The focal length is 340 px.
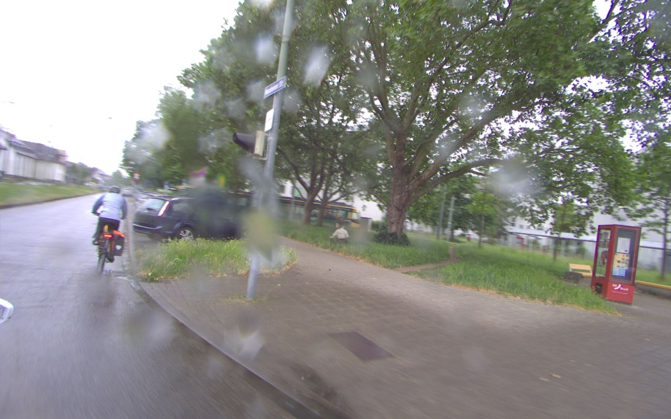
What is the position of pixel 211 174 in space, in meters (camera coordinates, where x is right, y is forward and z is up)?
(-17.31, 47.55, 5.94)

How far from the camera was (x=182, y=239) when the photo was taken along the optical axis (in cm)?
972

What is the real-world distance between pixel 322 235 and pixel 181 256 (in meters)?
9.11

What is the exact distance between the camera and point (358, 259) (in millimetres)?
12600

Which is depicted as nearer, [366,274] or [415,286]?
[415,286]

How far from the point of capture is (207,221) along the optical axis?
11.5 meters

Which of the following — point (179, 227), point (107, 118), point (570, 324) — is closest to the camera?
point (570, 324)

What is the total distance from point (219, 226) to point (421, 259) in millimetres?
7575

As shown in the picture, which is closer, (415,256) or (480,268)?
(480,268)

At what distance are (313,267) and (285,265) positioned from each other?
87 centimetres

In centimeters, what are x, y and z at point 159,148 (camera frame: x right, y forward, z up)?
(-1781, 3462, 679)

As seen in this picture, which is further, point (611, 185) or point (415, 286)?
point (611, 185)

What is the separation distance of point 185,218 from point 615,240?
13026 mm

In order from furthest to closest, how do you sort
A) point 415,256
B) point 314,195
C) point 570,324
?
point 314,195 > point 415,256 > point 570,324

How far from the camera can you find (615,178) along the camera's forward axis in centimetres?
1539

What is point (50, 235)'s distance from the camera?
9733 mm

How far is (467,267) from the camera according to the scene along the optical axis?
11822 millimetres

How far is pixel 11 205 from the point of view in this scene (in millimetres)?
15229

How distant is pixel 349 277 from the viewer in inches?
353

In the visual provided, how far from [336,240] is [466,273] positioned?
594 centimetres

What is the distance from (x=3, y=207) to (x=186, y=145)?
2332cm

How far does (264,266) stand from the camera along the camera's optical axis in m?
8.30

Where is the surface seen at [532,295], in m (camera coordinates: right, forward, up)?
(5.12, 9.02, -1.94)
